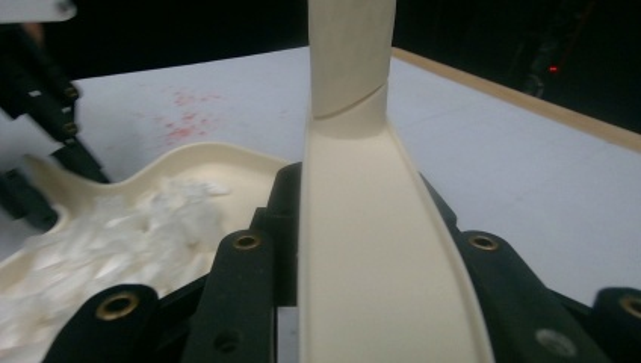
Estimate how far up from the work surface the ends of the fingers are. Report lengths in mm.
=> 72 millimetres
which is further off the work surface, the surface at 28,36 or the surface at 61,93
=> The surface at 28,36
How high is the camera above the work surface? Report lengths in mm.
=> 146 millimetres
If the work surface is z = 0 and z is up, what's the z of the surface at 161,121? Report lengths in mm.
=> 0 millimetres
